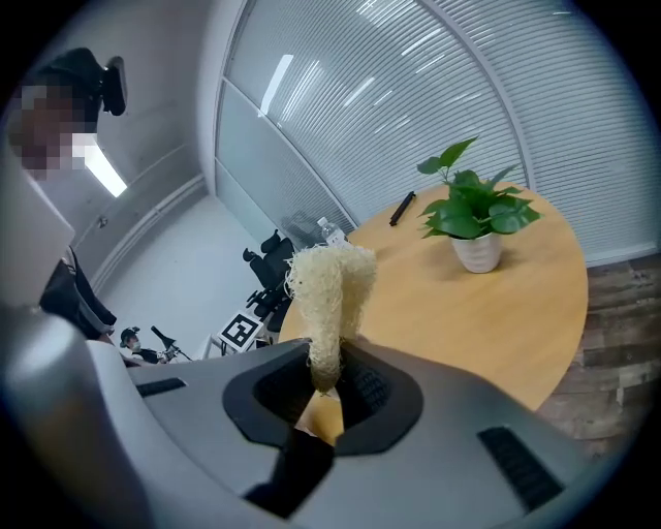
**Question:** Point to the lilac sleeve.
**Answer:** Lilac sleeve not visible

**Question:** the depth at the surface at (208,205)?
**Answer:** Around 99.1 inches

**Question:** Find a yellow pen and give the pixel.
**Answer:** Not found

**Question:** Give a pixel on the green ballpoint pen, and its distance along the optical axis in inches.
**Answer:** Not in the image

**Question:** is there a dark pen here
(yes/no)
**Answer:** Yes

